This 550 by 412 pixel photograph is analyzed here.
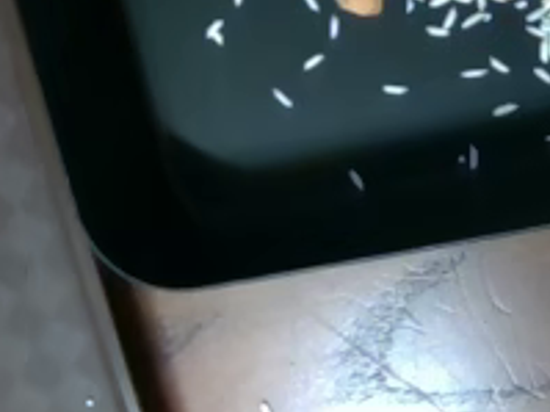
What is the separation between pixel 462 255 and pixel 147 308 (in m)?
0.099

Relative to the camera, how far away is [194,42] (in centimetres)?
26.4

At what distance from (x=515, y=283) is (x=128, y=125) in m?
0.120

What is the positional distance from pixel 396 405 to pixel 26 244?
123 millimetres

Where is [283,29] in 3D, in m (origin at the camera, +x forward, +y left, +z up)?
(0.256, -0.003, 0.050)

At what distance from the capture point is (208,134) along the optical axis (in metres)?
0.270

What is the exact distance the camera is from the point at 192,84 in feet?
0.877

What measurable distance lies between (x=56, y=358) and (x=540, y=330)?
0.495ft

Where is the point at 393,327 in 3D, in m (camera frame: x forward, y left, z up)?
(0.274, -0.037, -0.037)

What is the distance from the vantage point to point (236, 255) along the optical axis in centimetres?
25.5

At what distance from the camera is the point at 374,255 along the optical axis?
0.233 meters

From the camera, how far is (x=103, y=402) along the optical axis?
0.984 feet

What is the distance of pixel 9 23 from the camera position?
0.906ft

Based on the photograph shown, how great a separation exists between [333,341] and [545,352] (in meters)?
0.065

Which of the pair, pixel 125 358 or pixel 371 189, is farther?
pixel 125 358

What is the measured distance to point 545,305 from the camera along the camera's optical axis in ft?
0.852

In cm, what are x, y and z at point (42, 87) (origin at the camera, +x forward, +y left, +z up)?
(24.5, 5.7, 3.1)

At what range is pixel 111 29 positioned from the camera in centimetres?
26.3

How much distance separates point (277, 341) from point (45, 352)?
0.073 m

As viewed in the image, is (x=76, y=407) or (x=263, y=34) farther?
(x=76, y=407)
